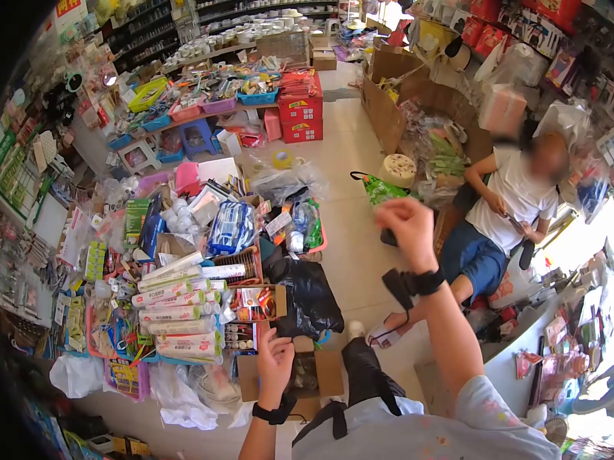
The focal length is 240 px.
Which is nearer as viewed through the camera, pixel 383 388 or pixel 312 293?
pixel 383 388

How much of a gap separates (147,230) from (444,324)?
1052 millimetres

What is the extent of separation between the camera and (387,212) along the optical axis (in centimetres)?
35.6

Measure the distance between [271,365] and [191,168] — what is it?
1.295 meters

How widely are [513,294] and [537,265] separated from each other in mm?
339

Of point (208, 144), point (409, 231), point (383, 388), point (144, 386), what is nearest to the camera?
point (409, 231)

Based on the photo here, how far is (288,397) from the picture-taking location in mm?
381

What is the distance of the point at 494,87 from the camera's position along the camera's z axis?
0.755 meters

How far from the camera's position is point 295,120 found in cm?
192.0

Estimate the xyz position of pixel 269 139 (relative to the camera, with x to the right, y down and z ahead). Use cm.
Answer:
(-37.0, -86.5, 212.6)

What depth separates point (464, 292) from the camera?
82.1cm

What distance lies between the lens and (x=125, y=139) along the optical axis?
5.773 ft

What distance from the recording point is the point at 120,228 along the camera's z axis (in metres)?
0.996

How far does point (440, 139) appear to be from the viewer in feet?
5.076

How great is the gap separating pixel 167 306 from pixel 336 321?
2.646 ft

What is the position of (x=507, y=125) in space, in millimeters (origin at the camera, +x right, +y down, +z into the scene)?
(1077, -595, 849)

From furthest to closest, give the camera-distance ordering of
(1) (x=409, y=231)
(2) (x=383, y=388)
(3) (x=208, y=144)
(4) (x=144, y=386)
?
(3) (x=208, y=144), (4) (x=144, y=386), (2) (x=383, y=388), (1) (x=409, y=231)

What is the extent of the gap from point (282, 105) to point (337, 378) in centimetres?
197.9

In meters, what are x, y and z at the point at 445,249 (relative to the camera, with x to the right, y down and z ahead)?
(0.705, 0.098, 1.054)

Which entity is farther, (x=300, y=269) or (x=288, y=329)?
(x=300, y=269)

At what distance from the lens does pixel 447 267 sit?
991mm

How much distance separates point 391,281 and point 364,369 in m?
0.553
